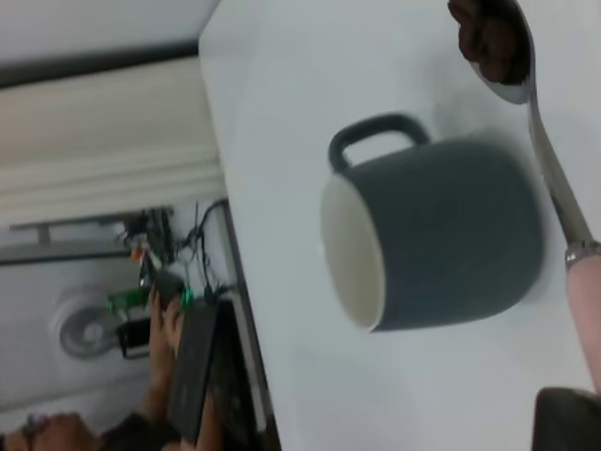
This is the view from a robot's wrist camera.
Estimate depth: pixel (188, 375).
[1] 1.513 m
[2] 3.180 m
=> [1]
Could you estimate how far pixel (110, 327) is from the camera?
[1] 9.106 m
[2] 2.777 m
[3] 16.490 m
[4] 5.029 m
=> [2]
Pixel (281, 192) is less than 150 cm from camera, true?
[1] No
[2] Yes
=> [2]
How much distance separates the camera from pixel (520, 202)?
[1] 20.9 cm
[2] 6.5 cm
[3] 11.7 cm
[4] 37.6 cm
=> [4]
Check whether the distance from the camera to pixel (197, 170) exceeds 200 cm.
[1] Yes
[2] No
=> [2]
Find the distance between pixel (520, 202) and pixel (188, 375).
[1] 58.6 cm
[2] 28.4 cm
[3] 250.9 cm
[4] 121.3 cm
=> [4]
